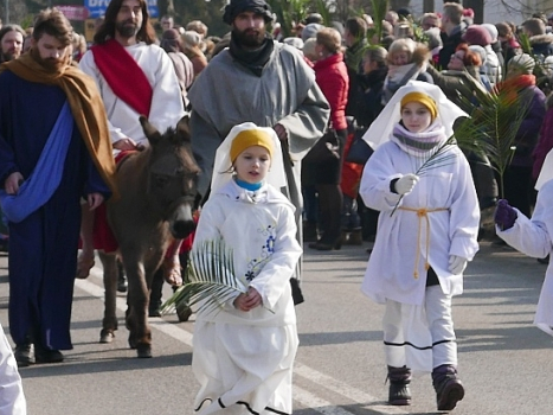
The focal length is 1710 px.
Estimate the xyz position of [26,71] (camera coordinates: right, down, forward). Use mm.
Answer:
(-1619, -879, 11015)

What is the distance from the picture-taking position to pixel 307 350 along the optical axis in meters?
11.5

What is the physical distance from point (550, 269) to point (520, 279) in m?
7.39

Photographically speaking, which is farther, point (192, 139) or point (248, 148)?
point (192, 139)

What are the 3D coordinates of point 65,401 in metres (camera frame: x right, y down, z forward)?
(-1.21, 1.12, 9.81)

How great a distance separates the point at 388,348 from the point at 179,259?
401cm

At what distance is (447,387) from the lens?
9.28 metres

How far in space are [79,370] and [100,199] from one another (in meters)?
1.14

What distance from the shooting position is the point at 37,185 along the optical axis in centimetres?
1098

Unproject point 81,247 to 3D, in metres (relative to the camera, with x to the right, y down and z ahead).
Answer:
(-1.50, 0.31, 13.10)

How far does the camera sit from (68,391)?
1010 cm

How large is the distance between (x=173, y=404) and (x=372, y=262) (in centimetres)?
141

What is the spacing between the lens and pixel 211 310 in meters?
8.06

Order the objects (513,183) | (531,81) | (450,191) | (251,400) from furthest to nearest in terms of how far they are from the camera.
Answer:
(513,183), (531,81), (450,191), (251,400)

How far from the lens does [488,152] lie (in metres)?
8.60

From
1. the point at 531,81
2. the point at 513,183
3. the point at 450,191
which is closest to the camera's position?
the point at 450,191

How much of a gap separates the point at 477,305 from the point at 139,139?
3156 millimetres

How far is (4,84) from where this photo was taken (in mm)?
11050

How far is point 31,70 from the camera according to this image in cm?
1101

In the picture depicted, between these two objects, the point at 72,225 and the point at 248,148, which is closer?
the point at 248,148

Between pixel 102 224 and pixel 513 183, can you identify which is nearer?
pixel 102 224

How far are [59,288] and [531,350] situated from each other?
10.4 feet

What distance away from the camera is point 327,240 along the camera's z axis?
701 inches
